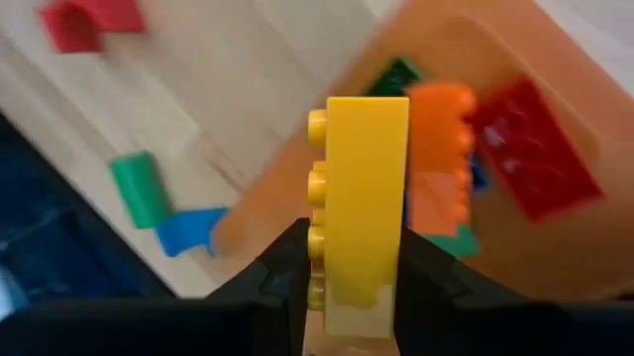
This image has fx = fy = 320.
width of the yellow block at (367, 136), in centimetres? The yellow block at (367, 136) is roughly 1.9 centimetres across.
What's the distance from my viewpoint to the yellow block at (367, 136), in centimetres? In this image, the depth of the yellow block at (367, 136) is roughly 7.5 centimetres.
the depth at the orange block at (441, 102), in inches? The orange block at (441, 102) appears at a camera distance of 4.8 inches.
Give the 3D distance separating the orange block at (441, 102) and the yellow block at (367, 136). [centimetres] distance from the orange block at (441, 102) to the yellow block at (367, 136) is roughly 6.2 centimetres
